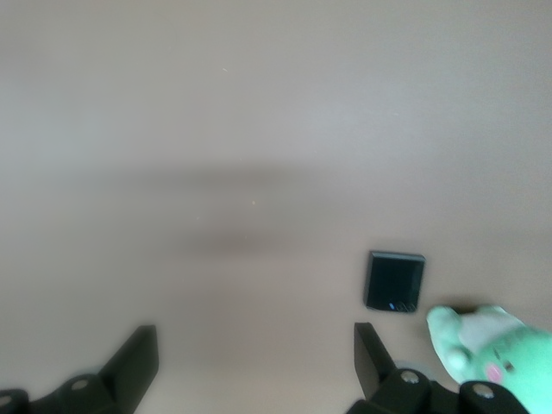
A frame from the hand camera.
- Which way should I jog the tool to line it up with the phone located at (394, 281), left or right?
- Right.
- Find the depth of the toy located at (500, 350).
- It's about 328 mm away.
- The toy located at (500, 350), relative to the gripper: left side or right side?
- Going by the photo, right.
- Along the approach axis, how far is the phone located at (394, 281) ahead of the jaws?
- Still 281 mm.
